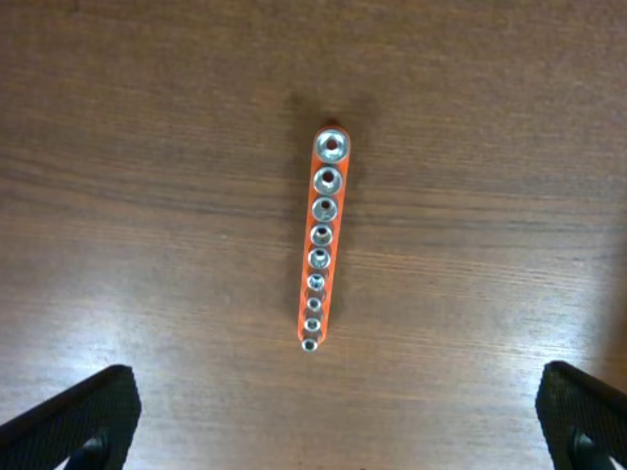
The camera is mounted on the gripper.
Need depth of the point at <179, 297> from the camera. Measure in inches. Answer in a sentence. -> The point at <179, 297> appears at a camera distance of 9.8 inches.
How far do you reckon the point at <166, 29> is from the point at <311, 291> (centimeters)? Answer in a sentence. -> A straight line from the point at <166, 29> to the point at <311, 291> would be 14.7 centimeters long.
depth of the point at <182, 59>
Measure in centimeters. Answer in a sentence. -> The point at <182, 59> appears at a camera distance of 21.0 centimeters.
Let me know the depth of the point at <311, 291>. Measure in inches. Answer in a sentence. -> The estimated depth of the point at <311, 291> from the camera is 8.9 inches.
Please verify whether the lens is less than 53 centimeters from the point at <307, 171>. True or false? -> True
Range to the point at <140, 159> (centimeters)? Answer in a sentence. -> Seen from the camera, the point at <140, 159> lies at a depth of 22.7 centimeters.
